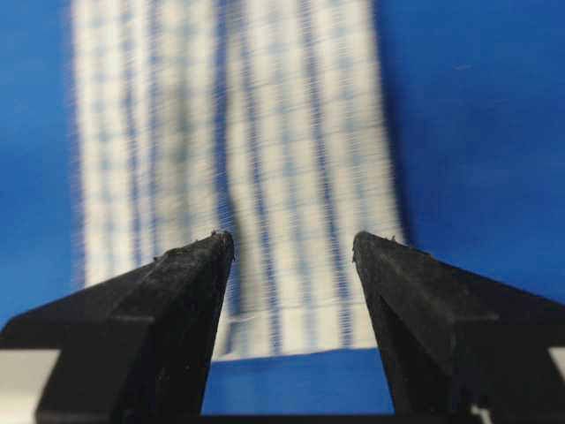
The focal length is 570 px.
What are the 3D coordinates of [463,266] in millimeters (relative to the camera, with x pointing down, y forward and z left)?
(17, 215, -69)

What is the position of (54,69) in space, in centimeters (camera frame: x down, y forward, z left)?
(-6.6, 25.1, 9.8)

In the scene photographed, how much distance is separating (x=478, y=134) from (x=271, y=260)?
0.304 ft

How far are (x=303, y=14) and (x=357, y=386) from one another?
149mm

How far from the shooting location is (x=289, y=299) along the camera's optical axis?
222mm

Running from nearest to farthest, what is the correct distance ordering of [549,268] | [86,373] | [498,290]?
1. [86,373]
2. [498,290]
3. [549,268]

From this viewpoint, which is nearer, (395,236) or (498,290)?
(498,290)

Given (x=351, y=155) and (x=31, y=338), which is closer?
(x=31, y=338)

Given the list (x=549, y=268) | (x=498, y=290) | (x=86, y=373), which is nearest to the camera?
(x=86, y=373)

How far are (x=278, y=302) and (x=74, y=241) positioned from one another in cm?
9.0

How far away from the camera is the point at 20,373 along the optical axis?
0.235 ft

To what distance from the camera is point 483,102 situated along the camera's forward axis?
0.22 m

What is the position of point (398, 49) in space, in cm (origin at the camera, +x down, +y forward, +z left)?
(-6.7, 22.7, -4.7)

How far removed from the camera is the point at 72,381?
0.231 ft

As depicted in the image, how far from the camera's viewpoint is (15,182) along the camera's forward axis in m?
0.25

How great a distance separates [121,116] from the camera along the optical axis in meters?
0.24

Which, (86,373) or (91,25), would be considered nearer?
(86,373)

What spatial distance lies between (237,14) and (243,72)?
1.00 inches

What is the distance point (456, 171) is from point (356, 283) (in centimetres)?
5.7

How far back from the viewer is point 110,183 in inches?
9.43

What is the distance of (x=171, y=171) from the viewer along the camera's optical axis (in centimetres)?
23.5

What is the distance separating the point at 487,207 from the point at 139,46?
0.16 metres

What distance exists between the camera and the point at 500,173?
21.6cm
